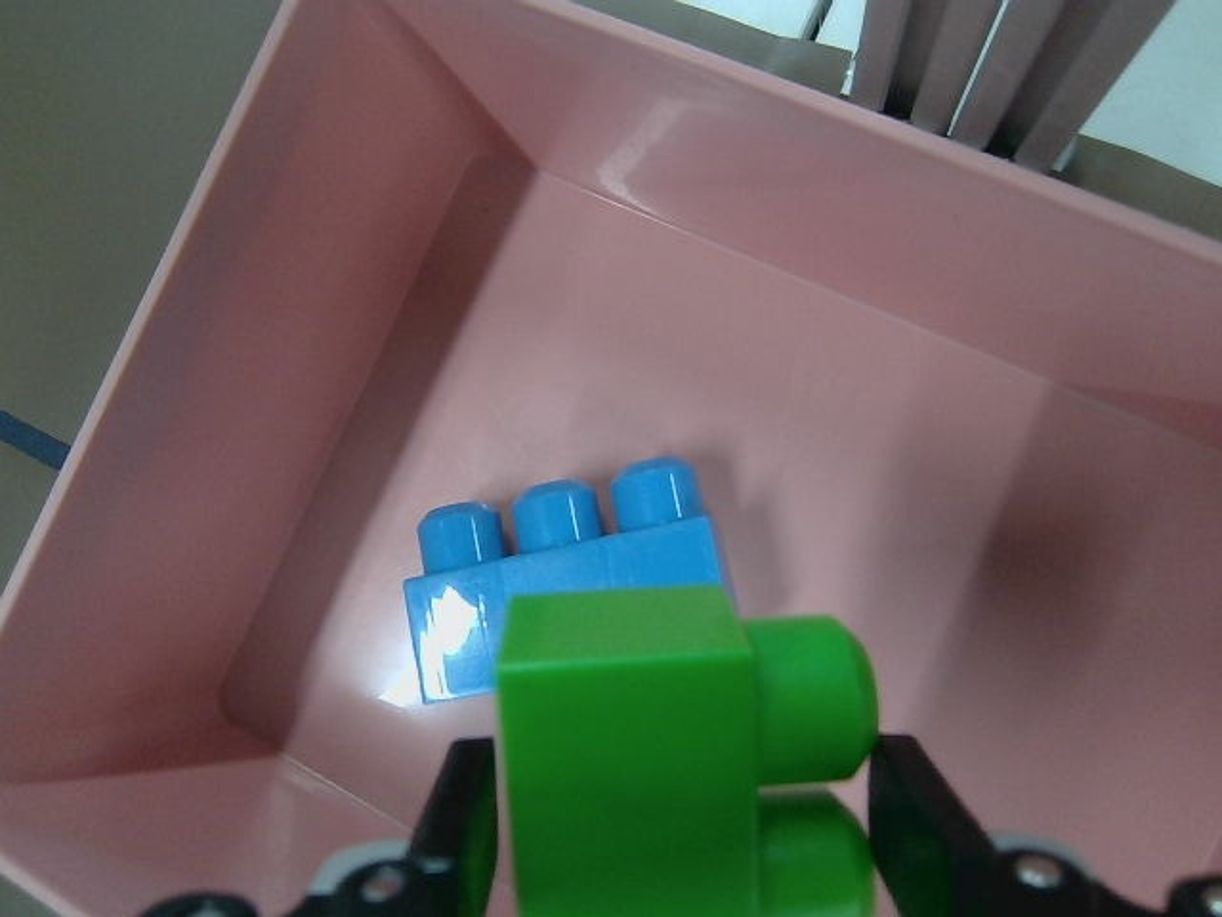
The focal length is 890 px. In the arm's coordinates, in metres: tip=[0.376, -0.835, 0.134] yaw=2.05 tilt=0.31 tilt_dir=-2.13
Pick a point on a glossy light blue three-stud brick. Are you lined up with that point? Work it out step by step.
Glossy light blue three-stud brick: pixel (663, 545)
Where the gripper would land: (680, 778)
Gap right in the image ≈ -0.012 m
Gap up in the image ≈ 0.047 m
Image right, in the arm's axes = (cos(yaw), sin(yaw)) = (cos(2.05), sin(2.05)) = (-0.461, 0.887)
Image up, in the arm's axes = (-sin(yaw), cos(yaw)) = (-0.887, -0.461)
Move = gap right × image right + gap up × image up = -0.012 × (-0.461, 0.887) + 0.047 × (-0.887, -0.461) = (-0.036, -0.032) m
Target = tip + move = (0.376, -0.835) + (-0.036, -0.032) = (0.340, -0.867) m
Length of the move = √((-0.036)² + (-0.032)²) = 0.048 m
Lined up (within 0.02 m)? 0.048 ≥ 0.02, so no
